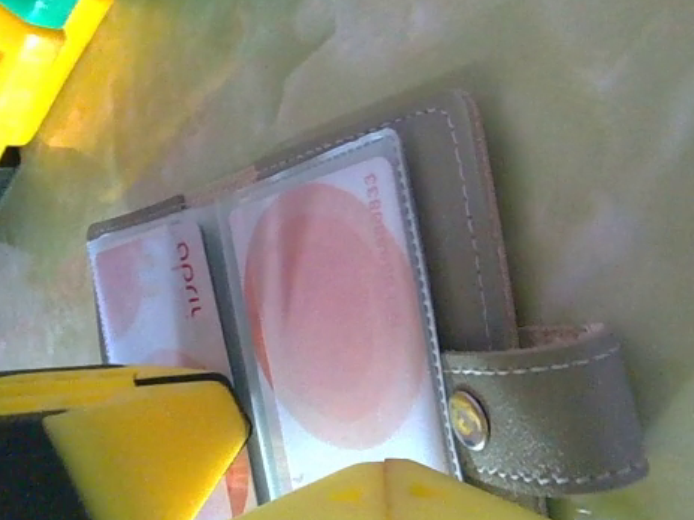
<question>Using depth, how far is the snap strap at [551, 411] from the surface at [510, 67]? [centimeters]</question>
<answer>Just about 5.4 centimeters.</answer>
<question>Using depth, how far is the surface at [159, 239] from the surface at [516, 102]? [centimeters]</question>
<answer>Just about 10.3 centimeters.</answer>
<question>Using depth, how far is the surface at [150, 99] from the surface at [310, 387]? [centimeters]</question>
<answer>Just about 10.8 centimeters.</answer>
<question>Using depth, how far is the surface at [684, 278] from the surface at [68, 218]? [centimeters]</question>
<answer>Just about 22.7 centimeters.</answer>
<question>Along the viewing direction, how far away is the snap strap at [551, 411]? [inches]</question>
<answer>Looks like 3.2 inches.</answer>
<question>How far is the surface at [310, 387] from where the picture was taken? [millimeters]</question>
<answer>Close to 122 millimeters.</answer>
